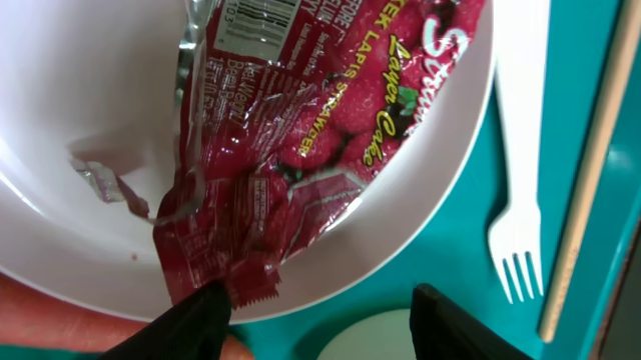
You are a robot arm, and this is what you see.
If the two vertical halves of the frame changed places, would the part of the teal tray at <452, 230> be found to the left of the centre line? yes
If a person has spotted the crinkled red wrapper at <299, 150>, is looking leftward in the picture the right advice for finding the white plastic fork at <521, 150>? no
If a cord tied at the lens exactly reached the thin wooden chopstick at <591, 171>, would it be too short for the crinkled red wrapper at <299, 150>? no
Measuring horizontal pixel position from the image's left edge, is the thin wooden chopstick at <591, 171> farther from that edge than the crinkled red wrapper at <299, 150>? yes
